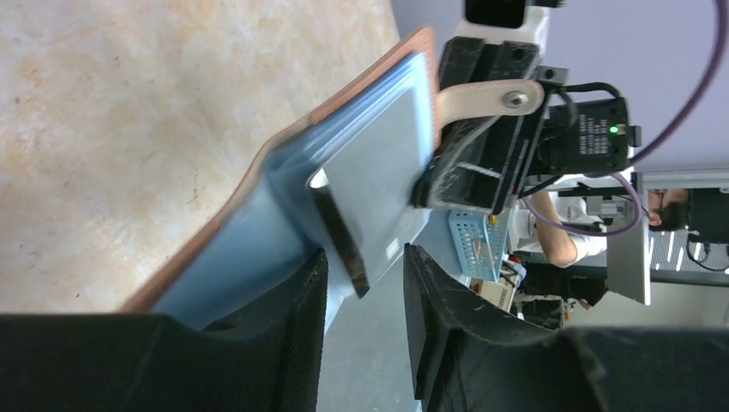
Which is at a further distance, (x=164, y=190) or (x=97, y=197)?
(x=164, y=190)

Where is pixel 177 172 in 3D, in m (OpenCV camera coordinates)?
(-0.144, -0.025, 0.276)

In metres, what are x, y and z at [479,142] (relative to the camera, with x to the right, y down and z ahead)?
(0.063, -0.037, 0.214)

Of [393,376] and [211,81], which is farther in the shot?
[393,376]

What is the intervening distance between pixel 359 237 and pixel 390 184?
0.081 ft

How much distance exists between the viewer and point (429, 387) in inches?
3.67

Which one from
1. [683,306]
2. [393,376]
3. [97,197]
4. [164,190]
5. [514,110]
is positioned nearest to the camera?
[514,110]

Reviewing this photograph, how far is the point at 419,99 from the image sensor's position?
0.459 ft

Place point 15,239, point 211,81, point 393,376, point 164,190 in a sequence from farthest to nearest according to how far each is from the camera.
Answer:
1. point 393,376
2. point 211,81
3. point 164,190
4. point 15,239

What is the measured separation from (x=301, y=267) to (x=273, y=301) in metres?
0.031

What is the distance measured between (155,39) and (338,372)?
0.392 m

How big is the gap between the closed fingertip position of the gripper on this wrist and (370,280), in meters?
0.026

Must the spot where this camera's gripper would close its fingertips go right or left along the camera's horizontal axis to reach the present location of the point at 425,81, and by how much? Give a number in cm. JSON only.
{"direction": "right", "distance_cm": 2.1}

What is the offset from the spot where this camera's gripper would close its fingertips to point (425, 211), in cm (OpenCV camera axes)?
(2.8, -1.6, 4.1)

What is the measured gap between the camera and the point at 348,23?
48.9 cm

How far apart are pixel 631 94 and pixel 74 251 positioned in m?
0.754

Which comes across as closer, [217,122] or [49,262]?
[49,262]

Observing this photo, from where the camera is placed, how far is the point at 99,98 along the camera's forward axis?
23.0 centimetres

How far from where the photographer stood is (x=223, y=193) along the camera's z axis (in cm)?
31.3

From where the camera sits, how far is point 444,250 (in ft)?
2.627

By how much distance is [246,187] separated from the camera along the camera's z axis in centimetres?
10.8

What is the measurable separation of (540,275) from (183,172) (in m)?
4.181

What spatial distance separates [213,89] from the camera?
0.304 meters

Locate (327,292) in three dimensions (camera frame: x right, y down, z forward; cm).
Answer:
(-1.6, 3.2, 13.6)

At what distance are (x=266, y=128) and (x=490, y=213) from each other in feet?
0.761

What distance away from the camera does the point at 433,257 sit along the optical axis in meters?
0.750

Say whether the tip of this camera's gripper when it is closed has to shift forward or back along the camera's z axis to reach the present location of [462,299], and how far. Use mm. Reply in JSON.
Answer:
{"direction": "back", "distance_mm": 53}
